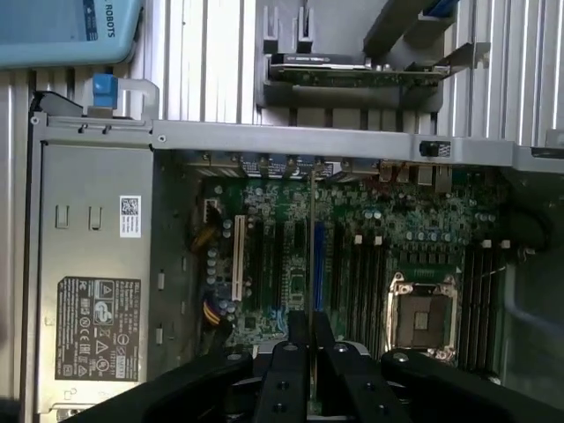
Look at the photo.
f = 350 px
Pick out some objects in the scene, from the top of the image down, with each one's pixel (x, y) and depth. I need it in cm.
light blue plastic bin: [33, 33], 33.5 cm
open metal computer case: [377, 170], 25.6 cm
green motherboard: [367, 233], 36.6 cm

